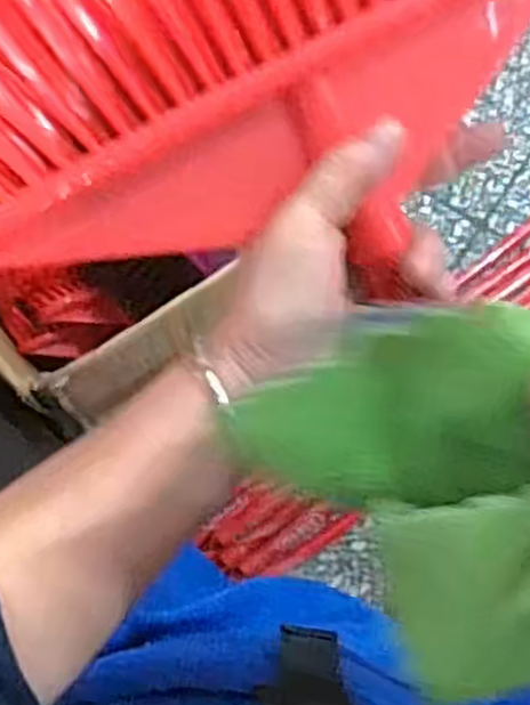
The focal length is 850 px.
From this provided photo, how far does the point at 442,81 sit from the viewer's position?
35.7 cm

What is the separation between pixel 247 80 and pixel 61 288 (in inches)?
28.01

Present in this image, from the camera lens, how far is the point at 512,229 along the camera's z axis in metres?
1.214

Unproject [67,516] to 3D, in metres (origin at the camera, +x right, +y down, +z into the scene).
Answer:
(-0.074, 0.062, 0.314)

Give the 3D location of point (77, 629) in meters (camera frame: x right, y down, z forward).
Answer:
(-0.073, 0.108, 0.324)

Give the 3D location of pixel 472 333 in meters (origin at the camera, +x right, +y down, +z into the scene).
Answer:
(0.061, -0.005, 0.256)

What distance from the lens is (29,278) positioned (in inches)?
37.90

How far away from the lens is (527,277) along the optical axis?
3.812ft

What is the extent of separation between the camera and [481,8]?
35.1cm

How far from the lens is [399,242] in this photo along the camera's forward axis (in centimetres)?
34.7

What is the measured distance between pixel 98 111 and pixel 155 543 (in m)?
0.164

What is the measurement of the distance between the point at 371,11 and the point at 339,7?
1.4cm

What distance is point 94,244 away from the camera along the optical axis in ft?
1.084

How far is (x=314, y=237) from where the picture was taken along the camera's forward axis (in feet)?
1.063

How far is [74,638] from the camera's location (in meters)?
0.324

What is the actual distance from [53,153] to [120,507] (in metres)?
0.131
